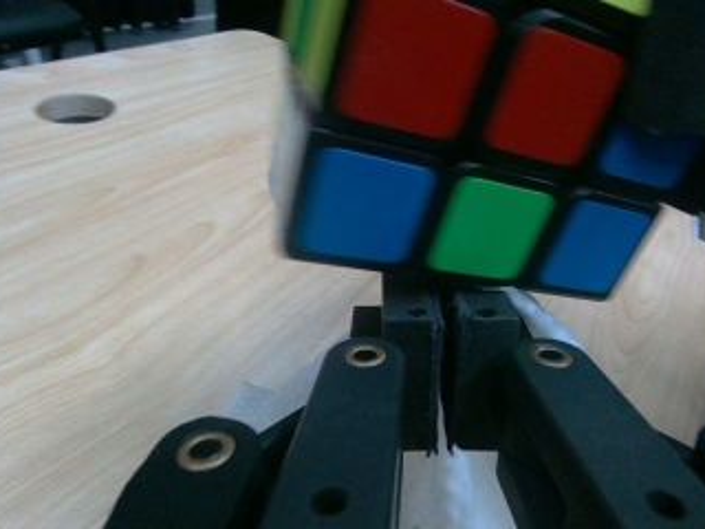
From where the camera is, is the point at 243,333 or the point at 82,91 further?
the point at 82,91

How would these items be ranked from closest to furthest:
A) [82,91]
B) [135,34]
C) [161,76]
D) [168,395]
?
[168,395], [82,91], [161,76], [135,34]

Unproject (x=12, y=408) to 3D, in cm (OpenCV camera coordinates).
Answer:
(-12.4, 5.3, 18.3)

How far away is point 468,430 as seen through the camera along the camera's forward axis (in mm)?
89

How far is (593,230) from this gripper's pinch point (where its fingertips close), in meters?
0.055

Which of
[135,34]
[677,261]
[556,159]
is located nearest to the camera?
[556,159]

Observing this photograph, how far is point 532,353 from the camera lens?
0.257ft

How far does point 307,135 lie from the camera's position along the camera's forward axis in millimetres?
50

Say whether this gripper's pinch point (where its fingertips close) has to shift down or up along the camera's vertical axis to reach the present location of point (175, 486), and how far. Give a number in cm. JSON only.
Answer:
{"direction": "down", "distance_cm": 1.9}

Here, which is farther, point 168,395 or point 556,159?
point 168,395

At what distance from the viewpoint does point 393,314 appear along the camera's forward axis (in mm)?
88

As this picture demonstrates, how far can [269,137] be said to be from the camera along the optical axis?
0.363 m

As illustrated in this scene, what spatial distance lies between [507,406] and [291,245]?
51 mm

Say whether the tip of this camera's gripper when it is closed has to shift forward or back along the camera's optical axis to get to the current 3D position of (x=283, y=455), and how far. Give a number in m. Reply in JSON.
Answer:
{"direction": "back", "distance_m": 0.039}

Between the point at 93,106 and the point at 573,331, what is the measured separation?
0.376 meters

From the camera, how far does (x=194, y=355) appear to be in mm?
209

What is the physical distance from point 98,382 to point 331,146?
0.184 m

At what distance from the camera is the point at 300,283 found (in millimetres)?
251

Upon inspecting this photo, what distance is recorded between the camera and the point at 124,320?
21.9cm

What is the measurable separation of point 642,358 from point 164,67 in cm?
43.1

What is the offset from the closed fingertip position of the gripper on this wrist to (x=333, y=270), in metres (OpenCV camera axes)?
(-0.027, -0.005, 0.149)

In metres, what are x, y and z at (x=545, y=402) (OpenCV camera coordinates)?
(0.028, 0.020, 0.067)

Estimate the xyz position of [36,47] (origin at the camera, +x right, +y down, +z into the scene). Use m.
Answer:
(-0.602, -0.415, 0.953)

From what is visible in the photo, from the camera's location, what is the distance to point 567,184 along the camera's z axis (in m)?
0.057

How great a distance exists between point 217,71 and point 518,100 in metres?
0.445

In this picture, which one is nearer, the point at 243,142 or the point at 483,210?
the point at 483,210

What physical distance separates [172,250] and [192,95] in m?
0.194
